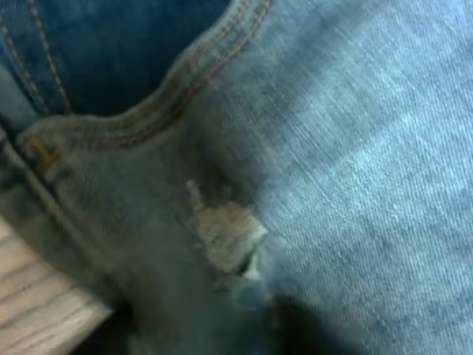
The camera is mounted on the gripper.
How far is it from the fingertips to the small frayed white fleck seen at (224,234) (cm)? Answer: About 2.3 cm
